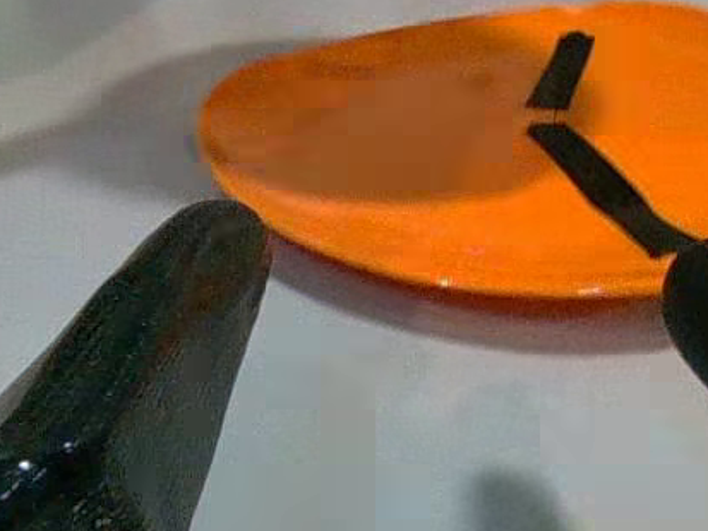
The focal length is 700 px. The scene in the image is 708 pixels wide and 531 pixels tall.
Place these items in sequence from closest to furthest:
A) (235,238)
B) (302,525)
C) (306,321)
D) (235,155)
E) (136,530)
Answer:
1. (136,530)
2. (235,238)
3. (302,525)
4. (306,321)
5. (235,155)

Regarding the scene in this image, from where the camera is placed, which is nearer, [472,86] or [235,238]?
[235,238]

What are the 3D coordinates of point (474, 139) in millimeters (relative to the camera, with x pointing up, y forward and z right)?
(45, 240, 42)

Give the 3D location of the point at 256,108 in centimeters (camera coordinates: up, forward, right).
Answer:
(6.1, 26.9, -3.7)

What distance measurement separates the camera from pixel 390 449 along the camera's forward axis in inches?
5.50

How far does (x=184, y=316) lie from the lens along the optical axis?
0.076 meters

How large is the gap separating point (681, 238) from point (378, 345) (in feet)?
0.284

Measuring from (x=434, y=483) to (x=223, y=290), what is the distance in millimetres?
66

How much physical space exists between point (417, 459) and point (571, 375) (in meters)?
0.039

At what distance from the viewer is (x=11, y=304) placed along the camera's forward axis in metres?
0.201

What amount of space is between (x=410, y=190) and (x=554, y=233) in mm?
50

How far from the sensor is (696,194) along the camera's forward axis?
7.66 inches

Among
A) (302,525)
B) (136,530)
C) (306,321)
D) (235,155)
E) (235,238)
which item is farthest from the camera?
(235,155)

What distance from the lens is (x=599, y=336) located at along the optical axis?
156 millimetres

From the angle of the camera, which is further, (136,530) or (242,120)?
(242,120)

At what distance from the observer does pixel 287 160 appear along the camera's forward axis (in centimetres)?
23.9

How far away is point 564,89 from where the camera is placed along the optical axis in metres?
0.261

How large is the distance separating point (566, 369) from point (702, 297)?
0.200ft

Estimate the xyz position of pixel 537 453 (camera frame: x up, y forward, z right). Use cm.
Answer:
(-3.6, 13.4, 3.5)

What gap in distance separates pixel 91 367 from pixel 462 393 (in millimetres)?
96

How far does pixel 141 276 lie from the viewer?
0.252ft

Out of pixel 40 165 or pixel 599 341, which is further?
pixel 40 165

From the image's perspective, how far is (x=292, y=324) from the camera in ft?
0.574
